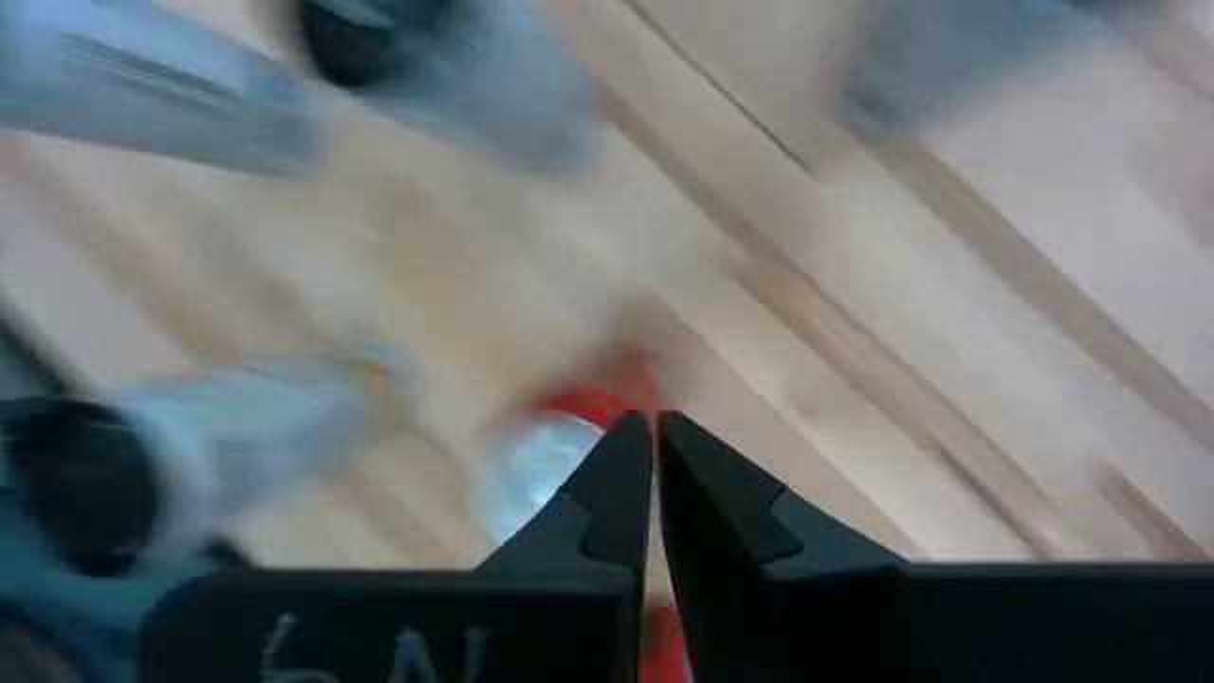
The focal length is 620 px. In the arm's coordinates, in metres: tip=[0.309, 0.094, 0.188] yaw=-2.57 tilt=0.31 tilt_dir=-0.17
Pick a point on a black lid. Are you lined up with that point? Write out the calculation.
Black lid: pixel (82, 475)
Going straight down, the gripper lands at: (719, 317)
Error right in the picture ≈ -0.178 m
Error up in the picture ≈ -0.034 m
Picture right, in the arm's axes = (cos(yaw), sin(yaw)) = (cos(-2.57), sin(-2.57)) = (-0.841, -0.541)
Picture up, in the arm's axes = (-sin(yaw), cos(yaw)) = (0.541, -0.841)
Move = error right × picture right + error up × picture up = -0.178 × (-0.841, -0.541) + (-0.034) × (0.541, -0.841) = (0.131, 0.125) m
Target = tip + move = (0.309, 0.094) + (0.131, 0.125) = (0.440, 0.219) m
Length of the move = √(0.131² + 0.125²) = 0.181 m
Lined up (within 0.02 m)? 0.181 ≥ 0.02, so no
